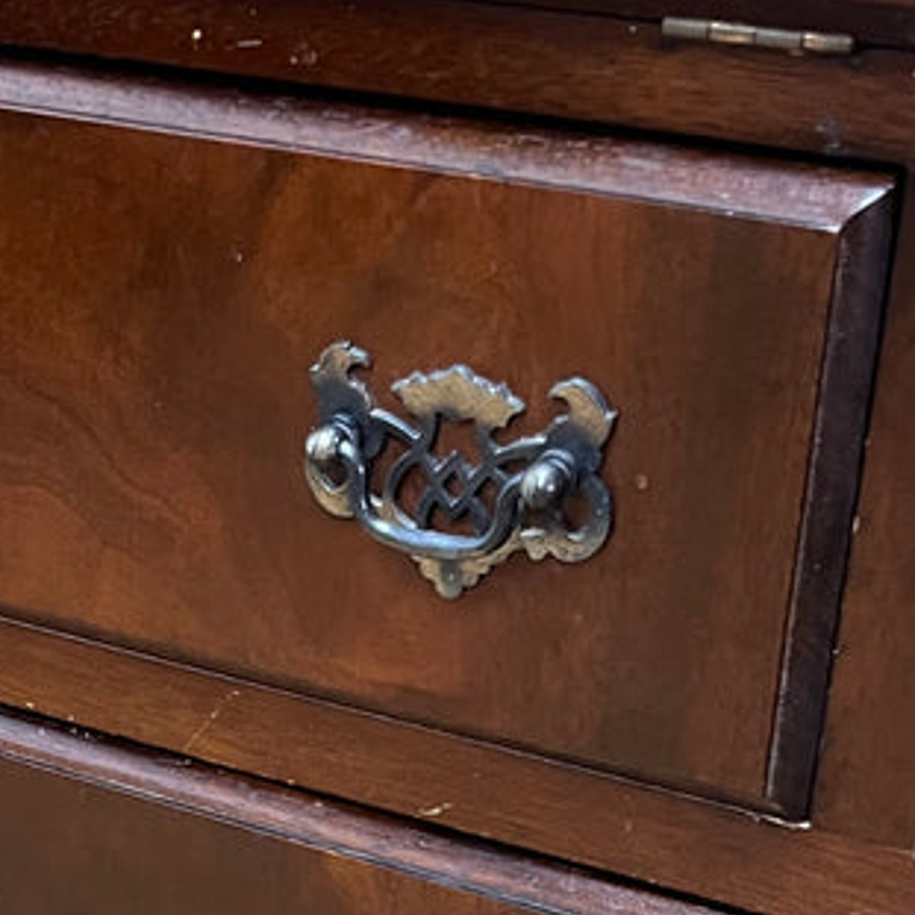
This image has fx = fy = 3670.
### the depth at the point at <698, 351>?
(a) 46.4cm
(b) 87.5cm
(c) 13.1cm
(d) 24.6cm
(b) 87.5cm

### the depth at the brass drawer handle seen at <460, 466>?
(a) 91.8cm
(b) 42.9cm
(c) 20.0cm
(d) 9.4cm
(a) 91.8cm

### the depth at the upper drawer seen at <22, 336>?
(a) 97.9cm
(b) 304.5cm
(c) 55.5cm
(d) 172.6cm
(a) 97.9cm

### the depth at the point at <466, 316>?
(a) 158.6cm
(b) 90.4cm
(b) 90.4cm

